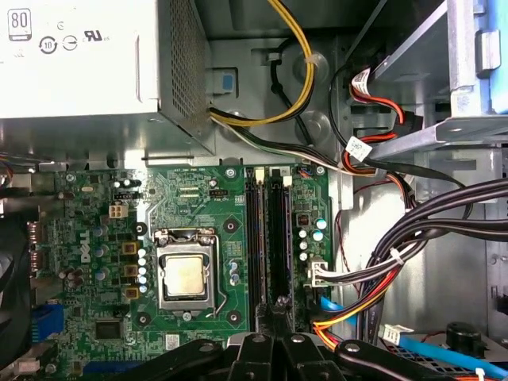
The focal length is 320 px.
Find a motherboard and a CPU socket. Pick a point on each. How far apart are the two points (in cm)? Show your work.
Motherboard: at (163, 258), depth ≈ 25.5 cm
CPU socket: at (187, 255), depth ≈ 25.4 cm
Gap across the image ≈ 2.0 cm
Depth gap = 25.5 − 25.4 = 0.1 cm
Straight-line distance = √(gap across the image² + depth gap²) = √(2.0² + 0.1²) = 2.0 cm
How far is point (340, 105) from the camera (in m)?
0.262
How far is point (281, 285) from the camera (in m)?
0.250
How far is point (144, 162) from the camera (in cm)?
26.8
